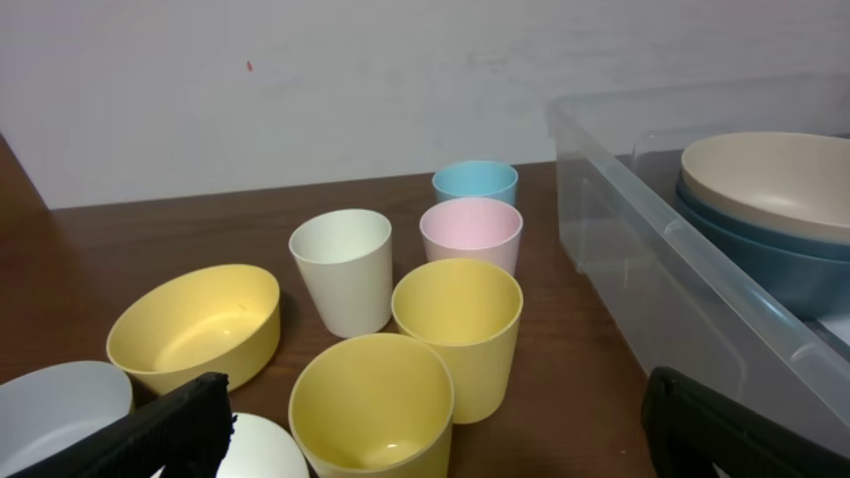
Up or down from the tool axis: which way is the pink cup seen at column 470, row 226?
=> down
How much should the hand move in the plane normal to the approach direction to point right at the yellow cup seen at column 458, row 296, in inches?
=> right 0.8; down 3.6
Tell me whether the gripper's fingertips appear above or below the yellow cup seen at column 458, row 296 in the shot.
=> below
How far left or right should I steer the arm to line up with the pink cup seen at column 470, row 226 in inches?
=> right 1.4
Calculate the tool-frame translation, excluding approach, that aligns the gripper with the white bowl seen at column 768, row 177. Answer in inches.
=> right 11.9; down 1.8
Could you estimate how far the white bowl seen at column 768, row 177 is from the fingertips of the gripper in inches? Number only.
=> 16.8
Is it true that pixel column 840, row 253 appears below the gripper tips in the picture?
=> no
